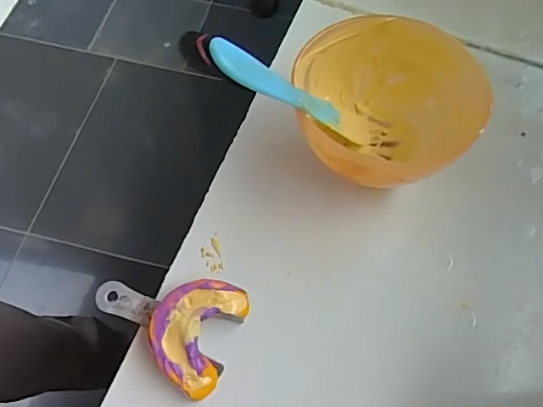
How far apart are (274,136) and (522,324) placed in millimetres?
223

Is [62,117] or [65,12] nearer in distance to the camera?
[62,117]

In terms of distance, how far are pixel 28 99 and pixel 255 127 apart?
126.6 cm

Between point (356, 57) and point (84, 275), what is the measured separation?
1.054 m

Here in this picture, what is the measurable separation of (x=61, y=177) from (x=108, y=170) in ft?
0.459

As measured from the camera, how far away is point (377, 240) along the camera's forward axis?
377mm

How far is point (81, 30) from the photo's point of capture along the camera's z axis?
1.514 meters

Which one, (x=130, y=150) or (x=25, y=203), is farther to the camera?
(x=130, y=150)

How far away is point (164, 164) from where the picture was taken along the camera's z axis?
1.480 m

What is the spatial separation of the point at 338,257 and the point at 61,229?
1.321m

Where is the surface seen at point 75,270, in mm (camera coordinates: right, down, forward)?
(-486, 165, 1233)

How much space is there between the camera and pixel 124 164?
1482 millimetres

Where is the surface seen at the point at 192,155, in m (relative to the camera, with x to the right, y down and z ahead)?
(-0.232, -0.140, 1.459)

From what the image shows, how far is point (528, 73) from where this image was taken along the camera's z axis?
0.431m

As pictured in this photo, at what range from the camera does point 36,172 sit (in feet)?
4.307

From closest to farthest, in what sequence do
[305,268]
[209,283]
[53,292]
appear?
1. [209,283]
2. [305,268]
3. [53,292]

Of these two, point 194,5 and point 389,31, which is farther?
point 194,5

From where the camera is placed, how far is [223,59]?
0.772ft

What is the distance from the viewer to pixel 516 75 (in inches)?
16.81

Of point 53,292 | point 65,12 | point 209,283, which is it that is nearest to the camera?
point 209,283

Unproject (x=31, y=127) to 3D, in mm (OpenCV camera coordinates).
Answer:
(-671, -213, 1395)

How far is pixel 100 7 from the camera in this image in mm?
1578

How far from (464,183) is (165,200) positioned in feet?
4.043
